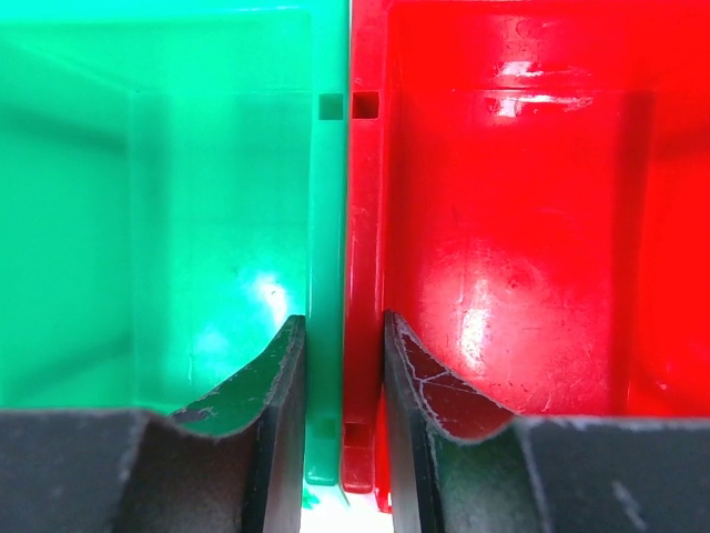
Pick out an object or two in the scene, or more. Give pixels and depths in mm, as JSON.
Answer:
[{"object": "green bin", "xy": [137, 201], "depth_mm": 214}, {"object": "red bin", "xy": [570, 201], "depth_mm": 194}]

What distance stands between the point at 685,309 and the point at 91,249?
0.738 ft

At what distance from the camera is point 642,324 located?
0.628 ft

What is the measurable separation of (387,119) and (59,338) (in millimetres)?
143

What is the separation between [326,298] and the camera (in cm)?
13.2

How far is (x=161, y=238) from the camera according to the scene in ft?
0.709

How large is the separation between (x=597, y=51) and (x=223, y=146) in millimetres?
148

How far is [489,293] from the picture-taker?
200 mm

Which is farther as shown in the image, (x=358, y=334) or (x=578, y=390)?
(x=578, y=390)

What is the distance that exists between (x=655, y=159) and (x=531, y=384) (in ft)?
0.334

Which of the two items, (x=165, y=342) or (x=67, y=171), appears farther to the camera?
(x=165, y=342)

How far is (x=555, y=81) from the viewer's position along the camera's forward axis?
0.182 m

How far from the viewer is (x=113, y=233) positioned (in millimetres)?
204

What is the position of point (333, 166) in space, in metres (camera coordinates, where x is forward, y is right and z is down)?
(0.129, -0.006, -0.027)

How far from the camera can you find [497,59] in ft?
0.538

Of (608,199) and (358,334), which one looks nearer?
(358,334)

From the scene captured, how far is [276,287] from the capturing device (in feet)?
0.698

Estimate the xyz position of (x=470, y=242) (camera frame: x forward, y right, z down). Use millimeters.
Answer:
(199, 48, -10)
